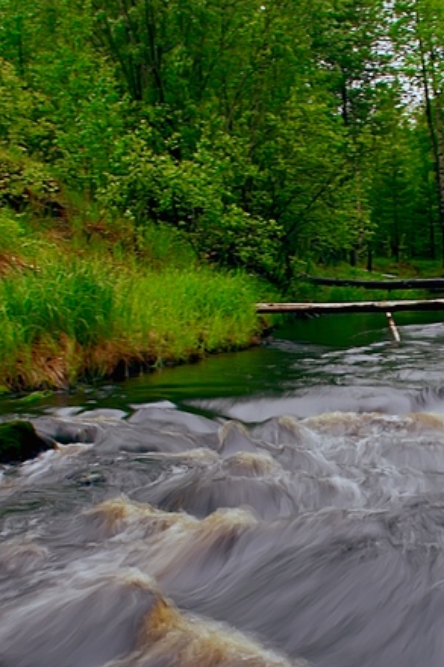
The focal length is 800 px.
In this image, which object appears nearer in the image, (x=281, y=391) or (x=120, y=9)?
(x=281, y=391)

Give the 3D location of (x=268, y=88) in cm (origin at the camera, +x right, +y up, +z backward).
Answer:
(109, 548, -1889)

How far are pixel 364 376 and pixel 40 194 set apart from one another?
22.9 feet

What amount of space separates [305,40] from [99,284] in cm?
1144

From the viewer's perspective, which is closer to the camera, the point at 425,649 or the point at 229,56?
the point at 425,649

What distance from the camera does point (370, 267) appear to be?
120 feet

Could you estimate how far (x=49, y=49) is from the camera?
17835 mm

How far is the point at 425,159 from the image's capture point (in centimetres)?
4058

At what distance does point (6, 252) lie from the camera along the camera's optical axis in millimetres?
11325

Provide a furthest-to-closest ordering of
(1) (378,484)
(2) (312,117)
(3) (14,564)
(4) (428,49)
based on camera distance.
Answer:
1. (4) (428,49)
2. (2) (312,117)
3. (1) (378,484)
4. (3) (14,564)

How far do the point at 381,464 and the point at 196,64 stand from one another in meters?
14.7

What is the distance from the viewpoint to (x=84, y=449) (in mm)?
6367

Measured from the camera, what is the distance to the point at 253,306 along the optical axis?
45.5 feet

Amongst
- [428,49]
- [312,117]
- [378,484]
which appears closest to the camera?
[378,484]

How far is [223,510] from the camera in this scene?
4807mm

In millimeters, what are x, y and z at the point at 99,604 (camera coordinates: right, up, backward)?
(-553, -1214, -3551)

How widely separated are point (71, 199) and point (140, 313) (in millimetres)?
4913

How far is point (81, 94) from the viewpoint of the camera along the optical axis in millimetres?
15634

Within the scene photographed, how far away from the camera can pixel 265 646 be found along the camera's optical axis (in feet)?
10.6

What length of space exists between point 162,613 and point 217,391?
5.45 metres

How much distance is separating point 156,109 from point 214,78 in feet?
6.86

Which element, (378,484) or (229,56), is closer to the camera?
(378,484)

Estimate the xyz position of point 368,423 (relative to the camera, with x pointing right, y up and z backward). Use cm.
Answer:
(133, -82, -717)
